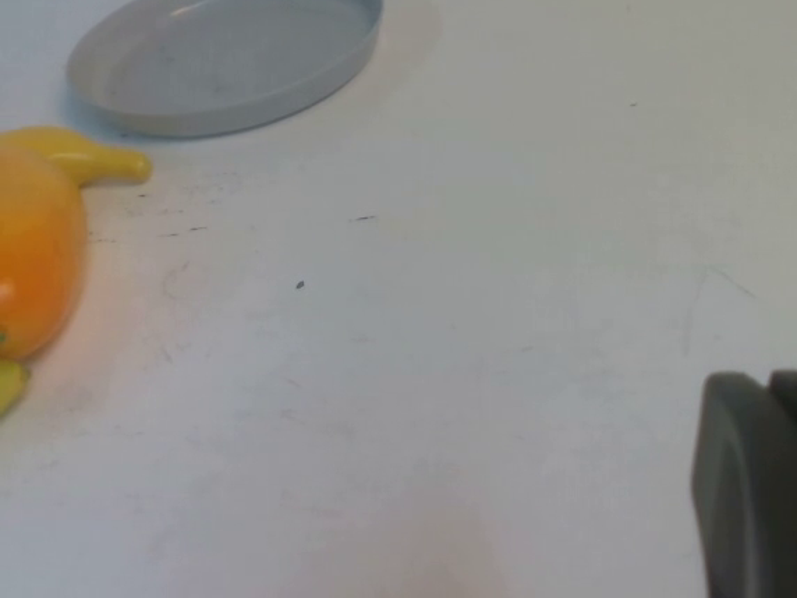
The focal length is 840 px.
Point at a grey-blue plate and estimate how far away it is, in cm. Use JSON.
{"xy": [230, 46], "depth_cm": 50.0}
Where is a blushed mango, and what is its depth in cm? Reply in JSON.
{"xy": [34, 265], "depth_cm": 29.6}
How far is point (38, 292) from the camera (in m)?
0.29
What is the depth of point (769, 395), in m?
0.11
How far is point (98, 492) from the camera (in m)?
0.27
